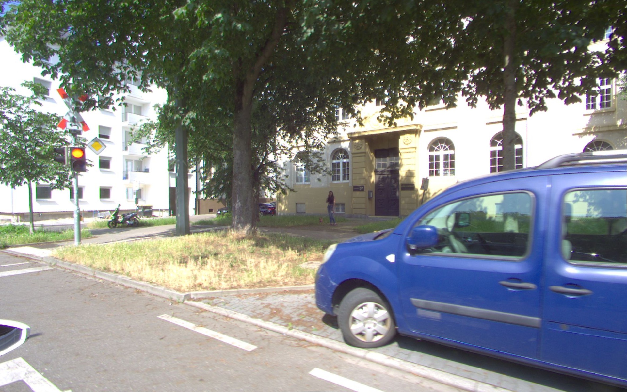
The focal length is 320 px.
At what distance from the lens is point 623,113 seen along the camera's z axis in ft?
62.2

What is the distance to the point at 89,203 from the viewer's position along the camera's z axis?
29544mm

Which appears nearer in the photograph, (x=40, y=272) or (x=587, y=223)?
(x=587, y=223)

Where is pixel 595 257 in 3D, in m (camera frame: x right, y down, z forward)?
(2.92, 0.55, 3.33)

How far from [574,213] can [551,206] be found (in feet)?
0.48

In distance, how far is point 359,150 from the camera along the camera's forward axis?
20.9m

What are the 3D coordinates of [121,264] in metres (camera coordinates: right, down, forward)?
(-4.02, 1.25, 6.70)

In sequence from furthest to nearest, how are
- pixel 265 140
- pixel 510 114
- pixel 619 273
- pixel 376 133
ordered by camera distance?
pixel 376 133
pixel 265 140
pixel 510 114
pixel 619 273

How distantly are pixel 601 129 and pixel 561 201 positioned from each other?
926 inches

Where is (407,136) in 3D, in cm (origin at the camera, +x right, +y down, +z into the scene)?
(555, -378, 1910)

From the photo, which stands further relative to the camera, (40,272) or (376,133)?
(376,133)

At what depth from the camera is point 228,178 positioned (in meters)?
14.7

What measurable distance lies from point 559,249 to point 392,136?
61.7 feet

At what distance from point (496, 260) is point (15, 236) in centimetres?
1613

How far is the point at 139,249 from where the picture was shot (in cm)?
841

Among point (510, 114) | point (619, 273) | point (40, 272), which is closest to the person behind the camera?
point (619, 273)

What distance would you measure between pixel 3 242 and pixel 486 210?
1410 cm

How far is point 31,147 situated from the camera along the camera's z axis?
12.8 metres

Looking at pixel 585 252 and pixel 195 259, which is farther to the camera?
pixel 195 259

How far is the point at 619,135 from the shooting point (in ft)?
62.6

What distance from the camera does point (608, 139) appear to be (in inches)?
763

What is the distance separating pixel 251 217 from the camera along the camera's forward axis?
10182 mm

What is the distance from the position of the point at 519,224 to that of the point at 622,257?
5.94ft
